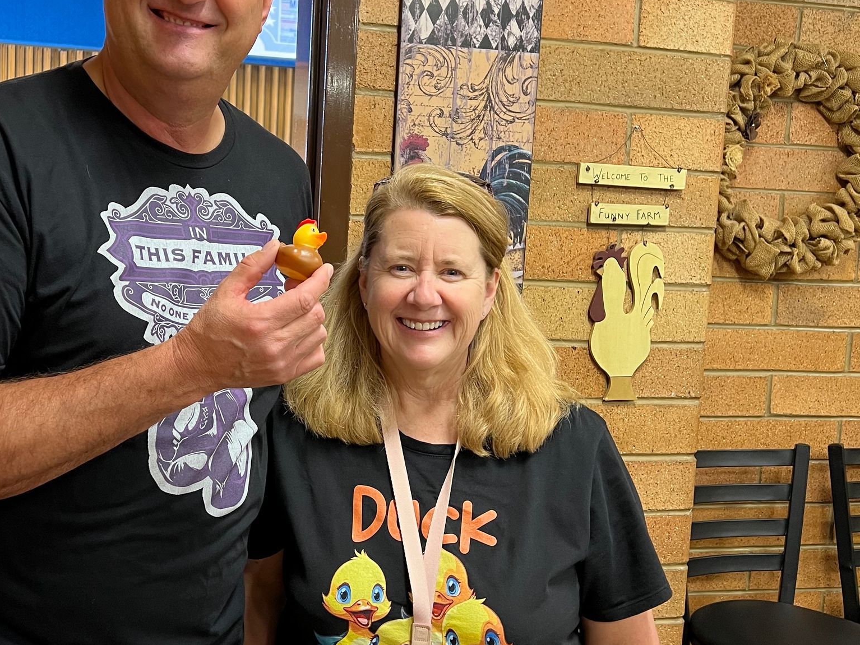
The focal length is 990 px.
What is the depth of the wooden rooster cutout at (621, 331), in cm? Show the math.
Opposite edges: (635, 244), (620, 400)
Physical size ≈ 31.2 cm
Apparent size = √((635 - 620)² + (400 - 244)²) = 157 px
Distance from the camera = focal length × physical size / apparent size = 990 × 31.2 / 157 = 196.7 cm
